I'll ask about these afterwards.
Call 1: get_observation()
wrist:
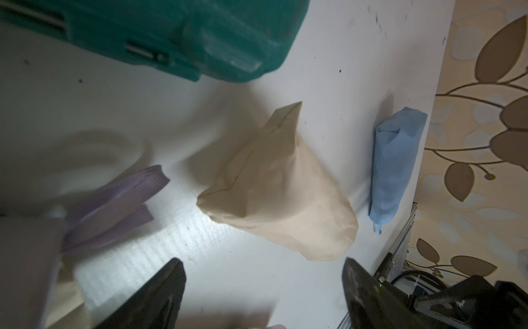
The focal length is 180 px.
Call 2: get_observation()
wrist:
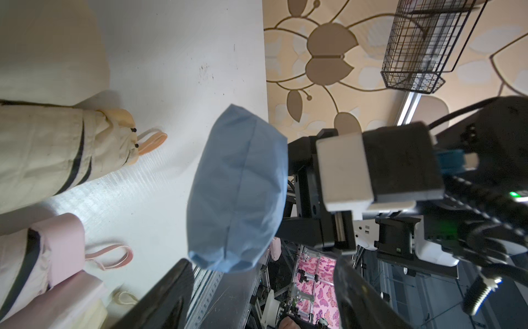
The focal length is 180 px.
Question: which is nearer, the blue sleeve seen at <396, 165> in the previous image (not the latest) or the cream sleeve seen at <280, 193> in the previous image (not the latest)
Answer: cream sleeve

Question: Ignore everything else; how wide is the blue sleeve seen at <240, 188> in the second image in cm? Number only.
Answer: 4.6

